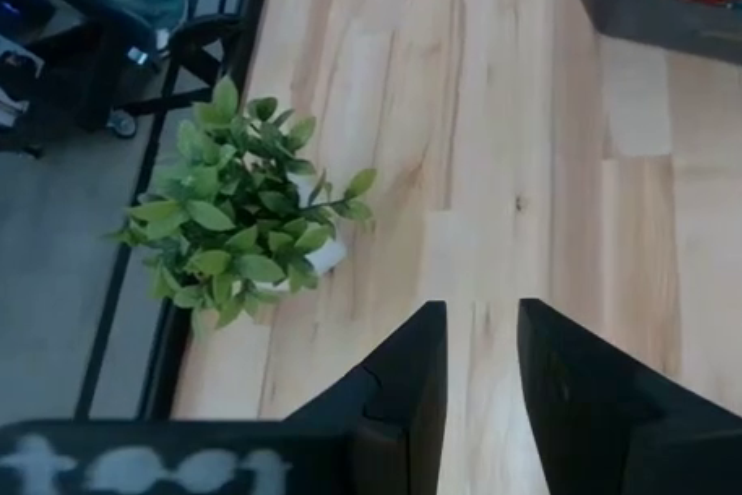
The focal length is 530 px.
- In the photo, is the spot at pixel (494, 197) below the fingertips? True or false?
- False.
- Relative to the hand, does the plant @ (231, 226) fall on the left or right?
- For the plant @ (231, 226), it's left.
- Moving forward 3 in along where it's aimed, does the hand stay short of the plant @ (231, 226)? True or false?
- True
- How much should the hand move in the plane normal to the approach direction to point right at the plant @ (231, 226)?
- Move 4.8 in to the left and 1.5 in down.
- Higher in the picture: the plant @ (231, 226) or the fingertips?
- The plant @ (231, 226) is higher in the picture.
